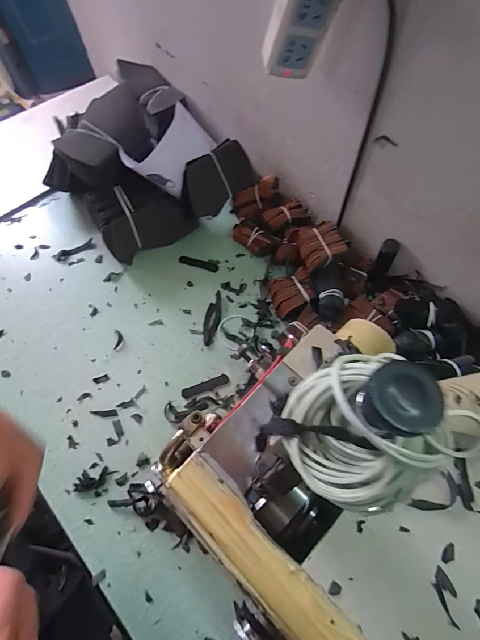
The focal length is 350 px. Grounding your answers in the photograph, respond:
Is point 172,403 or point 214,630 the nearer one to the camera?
point 214,630

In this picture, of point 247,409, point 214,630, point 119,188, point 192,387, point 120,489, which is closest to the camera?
point 247,409

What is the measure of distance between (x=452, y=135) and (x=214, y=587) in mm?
546

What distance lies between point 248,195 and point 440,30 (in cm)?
31.5

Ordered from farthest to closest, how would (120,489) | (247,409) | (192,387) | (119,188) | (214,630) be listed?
(119,188), (192,387), (120,489), (214,630), (247,409)

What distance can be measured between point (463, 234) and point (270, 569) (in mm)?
411

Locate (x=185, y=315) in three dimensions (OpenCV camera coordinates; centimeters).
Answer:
(-8.3, -0.6, 52.1)

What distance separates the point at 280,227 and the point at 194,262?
0.492ft

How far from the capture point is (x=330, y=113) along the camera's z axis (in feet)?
1.404

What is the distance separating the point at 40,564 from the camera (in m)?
0.378

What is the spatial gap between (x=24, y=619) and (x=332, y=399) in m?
0.245

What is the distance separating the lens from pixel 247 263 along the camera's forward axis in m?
0.565

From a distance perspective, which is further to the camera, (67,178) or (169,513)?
(67,178)

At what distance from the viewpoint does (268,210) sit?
1.849 ft

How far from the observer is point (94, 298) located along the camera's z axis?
52.8cm

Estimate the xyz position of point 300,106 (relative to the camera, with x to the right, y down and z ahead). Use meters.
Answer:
(0.080, -0.279, 0.451)

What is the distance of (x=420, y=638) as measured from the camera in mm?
243

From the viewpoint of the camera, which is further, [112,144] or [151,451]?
[112,144]

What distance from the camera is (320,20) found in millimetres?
331

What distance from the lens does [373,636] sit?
245 millimetres

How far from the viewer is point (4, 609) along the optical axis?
0.212m

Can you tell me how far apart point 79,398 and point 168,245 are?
10.73 inches

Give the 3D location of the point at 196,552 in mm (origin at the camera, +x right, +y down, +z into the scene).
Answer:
(-49, 262, 388)
